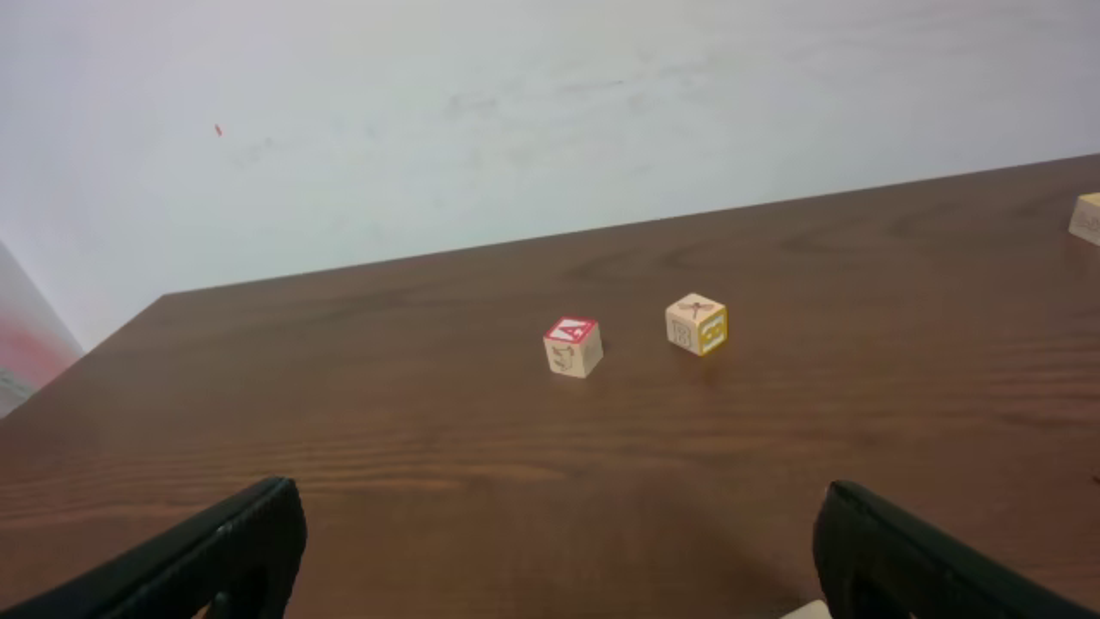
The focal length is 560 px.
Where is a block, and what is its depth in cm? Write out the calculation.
Position in the image: (696, 318)
Edge pixels: (667, 308), (726, 337)
Size in pixels = √((726 - 667)² + (337 - 308)²) = 66 px
True size ≈ 4.7 cm
Distance = focal length × true size / size in pixels = 560 × 4.7 / 66 = 39.9 cm
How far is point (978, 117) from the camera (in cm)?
55.5
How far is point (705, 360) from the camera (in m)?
0.386
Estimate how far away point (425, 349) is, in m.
0.462
